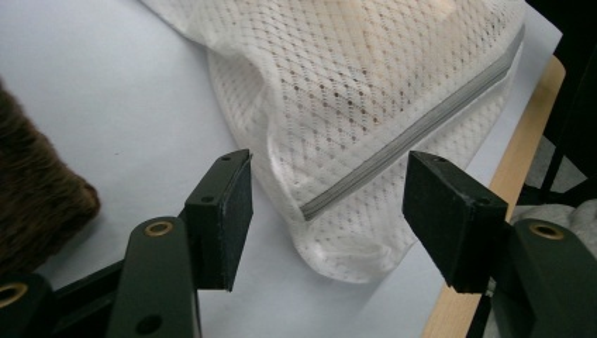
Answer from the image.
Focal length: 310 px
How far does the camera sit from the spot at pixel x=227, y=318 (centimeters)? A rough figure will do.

Roughly 14 centimeters from the viewpoint.

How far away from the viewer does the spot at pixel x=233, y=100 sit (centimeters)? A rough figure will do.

Close to 17 centimeters.

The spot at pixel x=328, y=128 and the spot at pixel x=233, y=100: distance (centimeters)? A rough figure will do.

About 6 centimeters apart.

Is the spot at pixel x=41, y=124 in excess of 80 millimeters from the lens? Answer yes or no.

Yes

